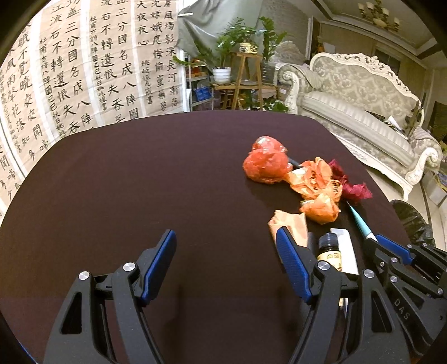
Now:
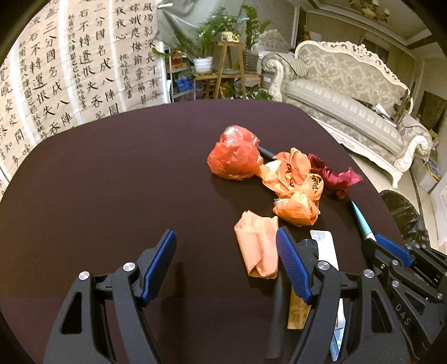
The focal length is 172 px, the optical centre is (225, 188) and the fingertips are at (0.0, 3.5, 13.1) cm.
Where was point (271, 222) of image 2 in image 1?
[300, 217]
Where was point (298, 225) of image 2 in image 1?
[321, 222]
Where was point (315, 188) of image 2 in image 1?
[336, 191]
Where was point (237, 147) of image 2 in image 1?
[272, 154]
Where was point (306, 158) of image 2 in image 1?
[328, 167]
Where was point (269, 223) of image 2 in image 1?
[298, 219]
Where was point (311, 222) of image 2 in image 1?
[333, 219]
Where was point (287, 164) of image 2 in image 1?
[312, 171]
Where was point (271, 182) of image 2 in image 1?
[298, 186]
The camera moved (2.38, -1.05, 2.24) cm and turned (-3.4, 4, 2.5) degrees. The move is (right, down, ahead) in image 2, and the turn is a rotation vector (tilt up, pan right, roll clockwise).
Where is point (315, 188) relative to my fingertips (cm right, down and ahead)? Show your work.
In image 1: (336, 191)
Lens distortion: significant, but it mostly cancels in the depth
With the camera's turn undone = (336, 191) rotated by (3.4, -4, -2.5) degrees = (320, 176)
Parallax in y = 176 - 188 = -12 px
Pixels from centre = 176 - 188 = -12 px
Depth = (focal length × move down - pixels from centre × move ahead) / parallax = (172 × (-1.05) - (-12) × 2.24) / (-12) = (-180.6 - (-26.88)) / (-12) = -153.72 / (-12) = 12.8 cm
Right of the camera ≈ 7.4 cm
Down from the camera ≈ 0.0 cm
Offset = (right, down, depth) - fingertips = (7.4, 0.0, 12.8) - (0.0, 3.5, 13.1) = (7.4, -3.5, -0.3) cm
If I closed now, would that point be between the fingertips? no
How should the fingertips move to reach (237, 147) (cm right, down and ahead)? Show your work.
In image 1: (272, 154)
Lens distortion: small
With the camera's turn undone = (272, 154) rotated by (3.4, -4, -2.5) degrees = (258, 142)
Parallax in x = 258 - 237 = 21 px
Pixels from centre = 258 - 225 = 33 px
Depth = (focal length × move right - pixels from centre × move ahead) / parallax = (172 × 2.38 - 33 × 2.24) / 21 = (409.36 - 73.92) / 21 = 335.44 / 21 = 16.0 cm
Right of the camera ≈ 1.1 cm
Down from the camera ≈ -4.0 cm
Offset = (right, down, depth) - fingertips = (1.1, -4.0, 16.0) - (0.0, 3.5, 13.1) = (1.1, -7.5, 2.9) cm
If I closed now, would that point be between the fingertips? no
